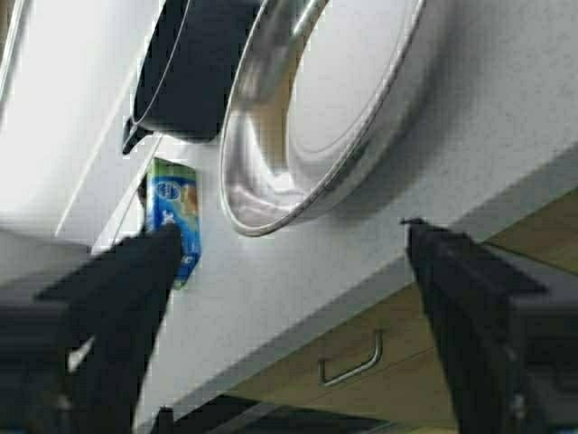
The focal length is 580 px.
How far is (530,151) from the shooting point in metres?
0.255

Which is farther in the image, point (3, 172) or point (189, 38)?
point (3, 172)

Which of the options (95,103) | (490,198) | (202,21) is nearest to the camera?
(490,198)

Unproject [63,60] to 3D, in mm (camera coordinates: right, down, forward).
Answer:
(-415, -232, 952)

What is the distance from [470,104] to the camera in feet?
0.978

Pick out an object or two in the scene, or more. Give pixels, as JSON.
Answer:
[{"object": "counter", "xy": [289, 335]}, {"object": "blue packet", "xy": [173, 218]}]

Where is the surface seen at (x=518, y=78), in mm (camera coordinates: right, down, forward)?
(95, -58, 273)

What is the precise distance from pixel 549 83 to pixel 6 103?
3.367 ft

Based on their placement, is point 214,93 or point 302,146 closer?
point 302,146

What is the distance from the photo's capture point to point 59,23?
2.894 feet

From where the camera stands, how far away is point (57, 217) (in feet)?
4.508

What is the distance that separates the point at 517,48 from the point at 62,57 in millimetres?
855

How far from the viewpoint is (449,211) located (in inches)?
11.43

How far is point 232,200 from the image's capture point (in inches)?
17.75

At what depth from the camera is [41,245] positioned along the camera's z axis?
141.7cm

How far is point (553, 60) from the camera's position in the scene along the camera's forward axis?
0.258 meters

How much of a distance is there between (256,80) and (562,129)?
1.051ft

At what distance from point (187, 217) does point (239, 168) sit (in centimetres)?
20.2
